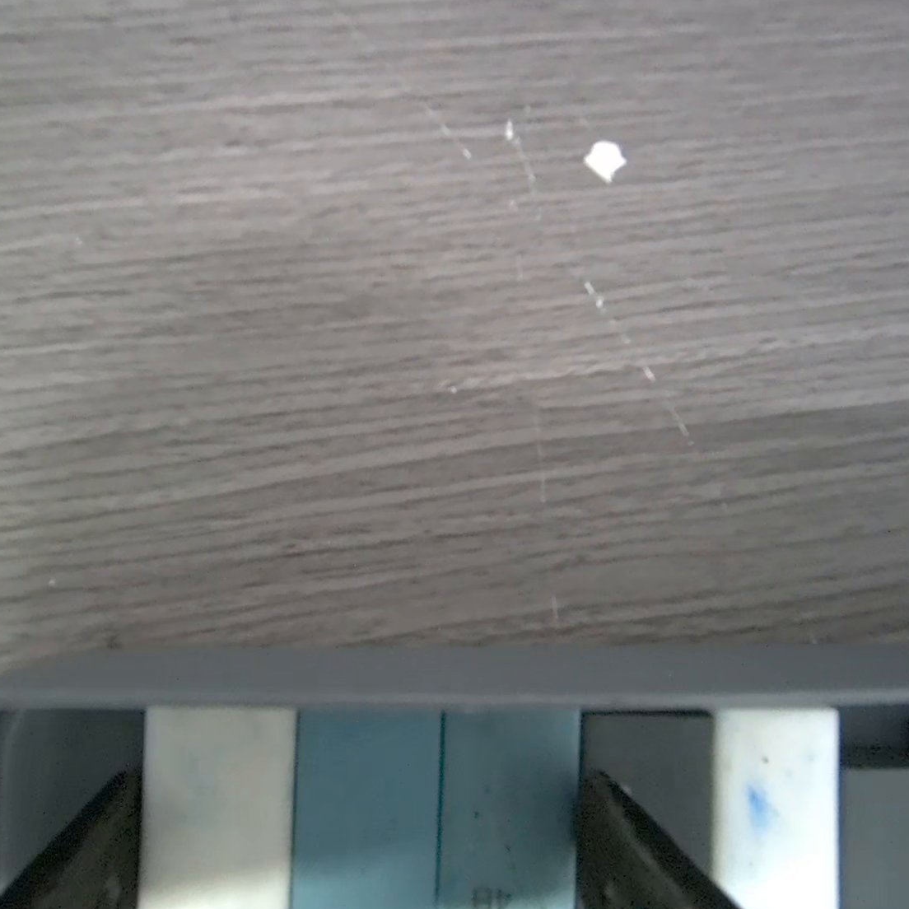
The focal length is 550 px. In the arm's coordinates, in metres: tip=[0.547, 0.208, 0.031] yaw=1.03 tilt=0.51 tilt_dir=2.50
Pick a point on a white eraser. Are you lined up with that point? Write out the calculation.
White eraser: at (215, 831)
Spot straight below the gripper: (377, 797)
Error right in the image: about -0.025 m
Error up in the image: about 0.001 m
Image right, in the arm's axes = (cos(yaw), sin(yaw)) = (cos(1.03), sin(1.03)) = (0.515, 0.857)
Image up, in the arm's axes = (-sin(yaw), cos(yaw)) = (-0.857, 0.515)
Move = error right * image right + error up * image up = -0.025 * (0.515, 0.857) + 0.001 * (-0.857, 0.515) = (-0.014, -0.021) m
Target = tip + move = (0.547, 0.208) + (-0.014, -0.021) = (0.533, 0.187) m
Length of the move = sqrt((-0.014)^2 + (-0.021)^2) = 0.025 m
Lined up (within 0.02 m)? 0.025 >= 0.02, so no
